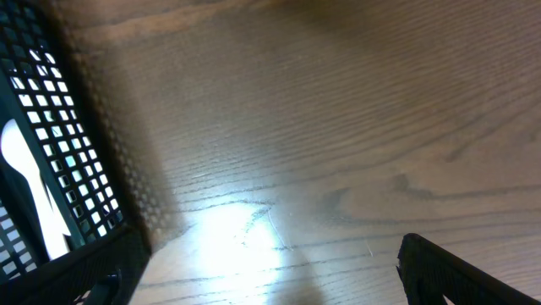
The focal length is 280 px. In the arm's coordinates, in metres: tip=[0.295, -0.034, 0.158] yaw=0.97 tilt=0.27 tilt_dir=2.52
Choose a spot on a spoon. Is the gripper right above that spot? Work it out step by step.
Spoon: pixel (18, 156)
Going straight down, the gripper lands at: (267, 159)
Offset right in the image: about -0.236 m
Offset up in the image: about 0.003 m
Image right, in the arm's axes = (cos(yaw), sin(yaw)) = (cos(0.97), sin(0.97)) = (0.565, 0.825)
Image up, in the arm's axes = (-sin(yaw), cos(yaw)) = (-0.825, 0.565)
Move = offset right * image right + offset up * image up = -0.236 * (0.565, 0.825) + 0.003 * (-0.825, 0.565) = (-0.136, -0.193) m
New position = tip + move = (0.295, -0.034) + (-0.136, -0.193) = (0.159, -0.227) m
Length of the move = sqrt((-0.136)^2 + (-0.193)^2) = 0.236 m
Lined up (within 0.02 m)? 0.236 >= 0.02, so no
